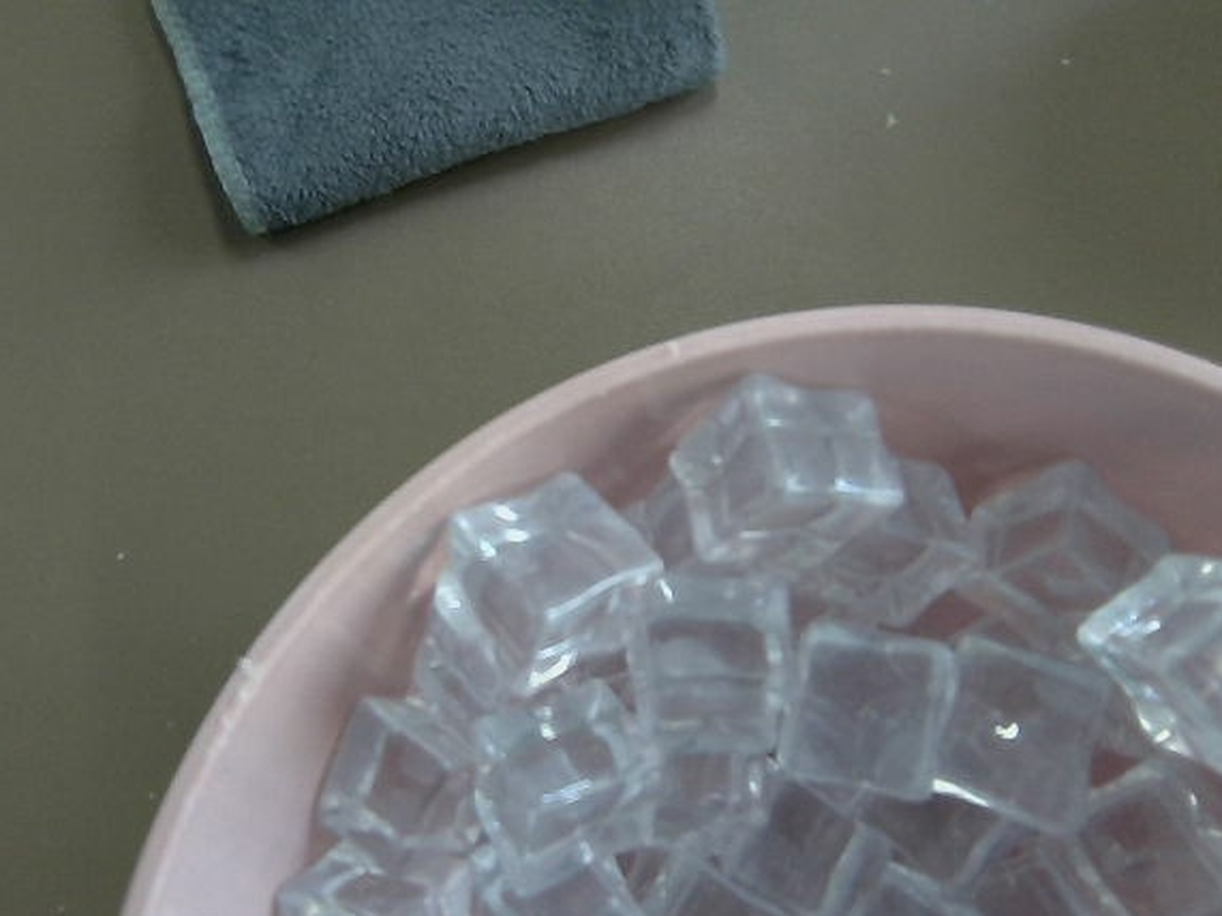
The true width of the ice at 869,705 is 2.2 centimeters.
